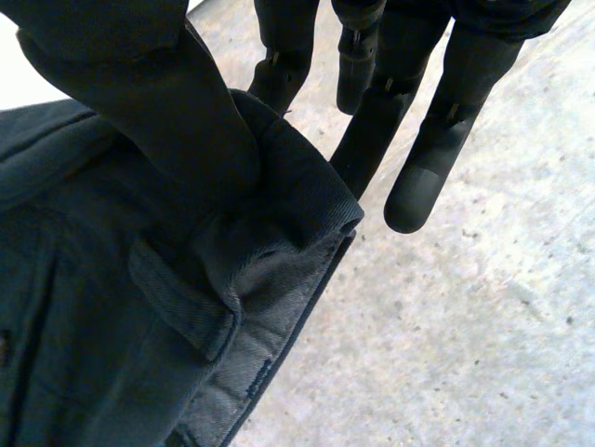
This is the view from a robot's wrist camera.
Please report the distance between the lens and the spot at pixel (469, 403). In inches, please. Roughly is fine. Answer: 22 in
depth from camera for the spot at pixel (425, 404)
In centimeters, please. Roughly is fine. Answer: 58 cm
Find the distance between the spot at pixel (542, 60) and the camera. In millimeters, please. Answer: 645 mm
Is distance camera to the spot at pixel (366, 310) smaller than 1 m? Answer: Yes
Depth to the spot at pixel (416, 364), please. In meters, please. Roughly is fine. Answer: 0.59 m
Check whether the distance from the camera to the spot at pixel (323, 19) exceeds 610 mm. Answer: Yes
